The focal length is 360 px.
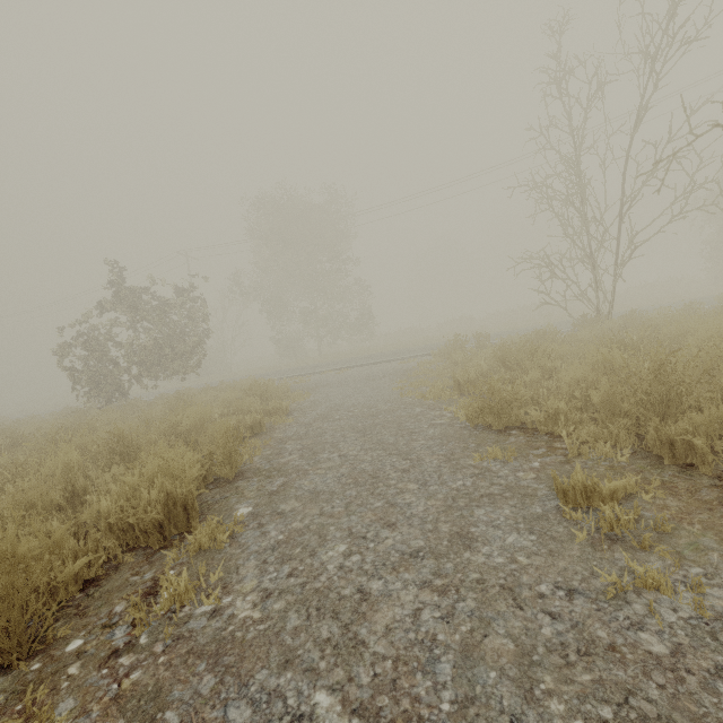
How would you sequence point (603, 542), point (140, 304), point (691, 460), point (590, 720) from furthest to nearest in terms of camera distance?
point (140, 304) > point (691, 460) > point (603, 542) > point (590, 720)

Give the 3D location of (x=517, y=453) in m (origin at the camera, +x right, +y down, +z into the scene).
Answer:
(1.50, 0.88, 3.47)

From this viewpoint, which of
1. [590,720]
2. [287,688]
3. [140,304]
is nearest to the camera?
[590,720]

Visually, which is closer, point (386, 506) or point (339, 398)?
point (386, 506)

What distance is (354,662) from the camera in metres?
1.54

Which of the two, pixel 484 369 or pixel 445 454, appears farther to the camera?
pixel 484 369

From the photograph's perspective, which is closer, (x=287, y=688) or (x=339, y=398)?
(x=287, y=688)

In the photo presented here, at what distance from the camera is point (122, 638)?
194 cm

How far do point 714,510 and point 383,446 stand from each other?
2.97 m

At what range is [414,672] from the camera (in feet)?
4.73

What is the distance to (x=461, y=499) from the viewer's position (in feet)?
9.09

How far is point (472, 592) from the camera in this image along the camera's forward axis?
5.94 feet

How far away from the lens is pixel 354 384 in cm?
1142

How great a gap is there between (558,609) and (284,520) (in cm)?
206

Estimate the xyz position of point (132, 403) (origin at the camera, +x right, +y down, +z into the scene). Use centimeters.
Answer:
(-760, 141, 1202)

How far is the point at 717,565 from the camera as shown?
169cm

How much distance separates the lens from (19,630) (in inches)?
75.1

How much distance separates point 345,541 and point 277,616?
0.68 meters

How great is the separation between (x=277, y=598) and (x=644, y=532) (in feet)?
6.85

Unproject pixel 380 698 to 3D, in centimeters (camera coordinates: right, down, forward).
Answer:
(7, 127, 136)

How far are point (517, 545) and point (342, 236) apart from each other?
31085 millimetres

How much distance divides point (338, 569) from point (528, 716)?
121 cm

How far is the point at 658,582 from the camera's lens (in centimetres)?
163
